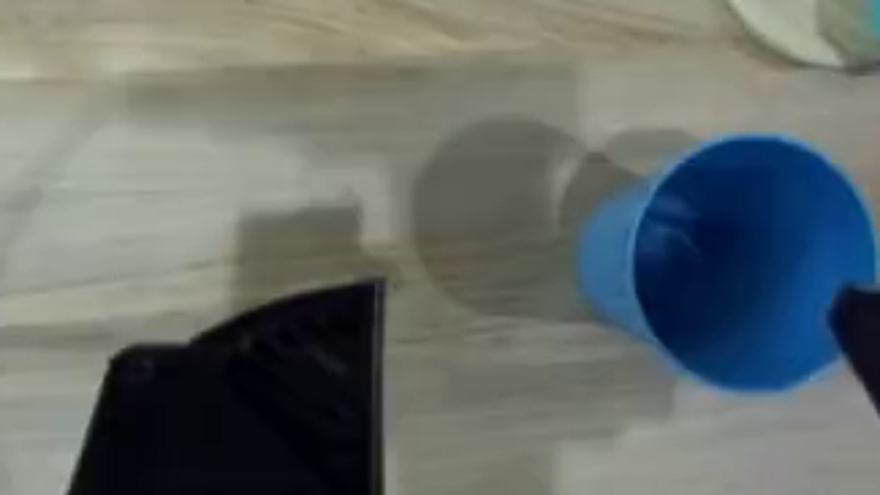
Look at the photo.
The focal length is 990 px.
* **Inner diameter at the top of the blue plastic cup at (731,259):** 6.9 centimeters
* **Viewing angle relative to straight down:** 6 degrees
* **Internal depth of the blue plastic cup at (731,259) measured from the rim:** 9.8 centimeters
